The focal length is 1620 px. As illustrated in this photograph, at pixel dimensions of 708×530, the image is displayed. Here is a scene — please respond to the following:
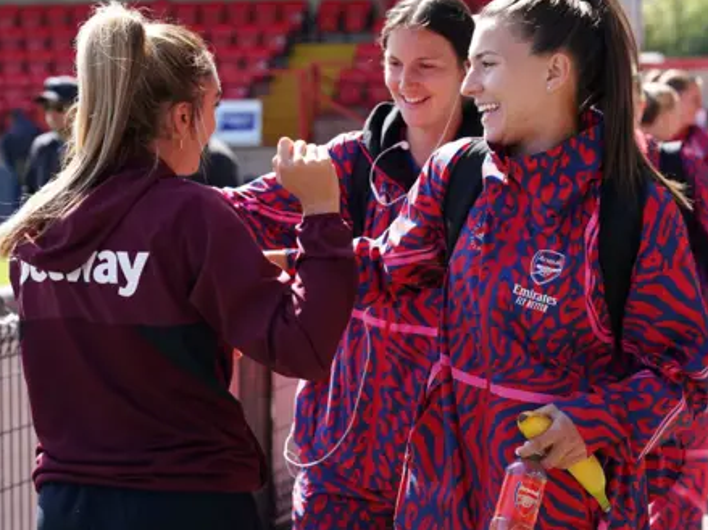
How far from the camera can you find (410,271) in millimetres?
3237

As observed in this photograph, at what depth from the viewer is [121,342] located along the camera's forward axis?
2894mm

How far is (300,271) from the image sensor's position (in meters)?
2.89

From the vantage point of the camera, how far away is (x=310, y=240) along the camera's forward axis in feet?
9.52

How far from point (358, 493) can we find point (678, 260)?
4.24 ft

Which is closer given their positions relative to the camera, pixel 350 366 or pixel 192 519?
pixel 192 519

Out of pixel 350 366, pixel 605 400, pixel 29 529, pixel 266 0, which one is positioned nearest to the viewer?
pixel 605 400

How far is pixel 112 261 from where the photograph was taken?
2.90m

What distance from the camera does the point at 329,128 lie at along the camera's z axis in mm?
23645

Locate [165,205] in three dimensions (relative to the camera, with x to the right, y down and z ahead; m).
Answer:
(-0.33, -0.11, 2.89)

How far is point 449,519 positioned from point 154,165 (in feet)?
2.85

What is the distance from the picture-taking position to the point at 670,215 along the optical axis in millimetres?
2967

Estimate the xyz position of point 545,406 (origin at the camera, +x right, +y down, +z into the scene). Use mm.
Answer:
(340, 252, 2875)

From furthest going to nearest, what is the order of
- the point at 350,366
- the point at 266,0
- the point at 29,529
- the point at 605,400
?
the point at 266,0, the point at 29,529, the point at 350,366, the point at 605,400

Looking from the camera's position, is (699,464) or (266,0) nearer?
(699,464)

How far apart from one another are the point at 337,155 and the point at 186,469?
1349mm

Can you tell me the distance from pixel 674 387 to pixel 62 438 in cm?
112

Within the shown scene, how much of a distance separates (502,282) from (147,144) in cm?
70

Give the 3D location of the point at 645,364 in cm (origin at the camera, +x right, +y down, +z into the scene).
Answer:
(53, 18, 293)

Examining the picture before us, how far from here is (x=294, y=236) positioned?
13.3 ft

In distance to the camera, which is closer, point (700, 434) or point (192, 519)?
point (192, 519)

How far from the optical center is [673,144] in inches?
228

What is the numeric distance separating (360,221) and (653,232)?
1211 millimetres
